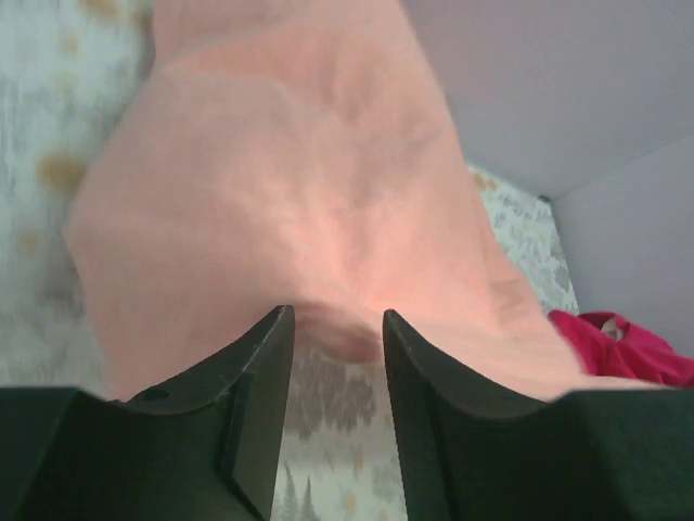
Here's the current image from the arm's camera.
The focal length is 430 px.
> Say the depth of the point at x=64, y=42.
40.6 centimeters
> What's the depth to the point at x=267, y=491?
10.3 centimeters
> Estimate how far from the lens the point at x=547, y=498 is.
3.7 centimeters
